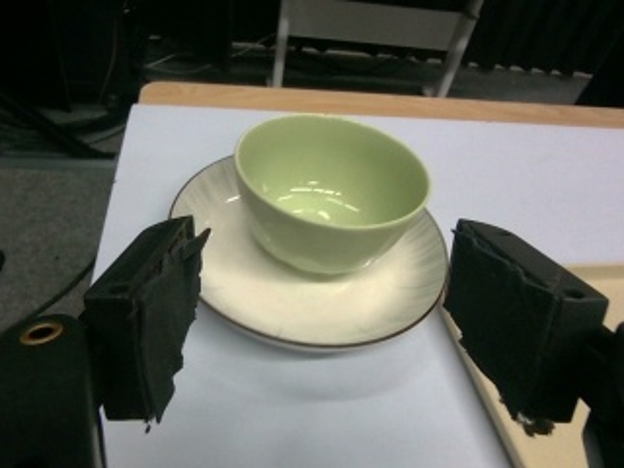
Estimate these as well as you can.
the green bowl @ (332, 188) → the white saucer @ (311, 293) length (centimeters):
9.1
the white saucer @ (311, 293) distance to camera (centimeters):
26.8
extra depth of point (34, 231) over point (174, 326) (centimeters):
98.6
farther from camera (point (607, 279) vs point (0, 246)):
point (0, 246)
spatial distance point (515, 92) to point (445, 24) (centimeters):
71.0
viewer distance to the green bowl @ (332, 188) (centimeters):
32.1
farthest of point (445, 24) and point (110, 326):
point (445, 24)
range to point (515, 92) (centimeters):
223.8
